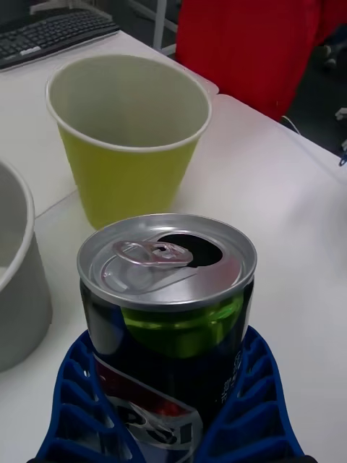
Q1. What's the actual width across the green bin near 126,133?
A1. 197 millimeters

Q2. Is the gray bin near 19,281 nearer to the camera than the green bin near 126,133, or the other way round?
A2. the gray bin

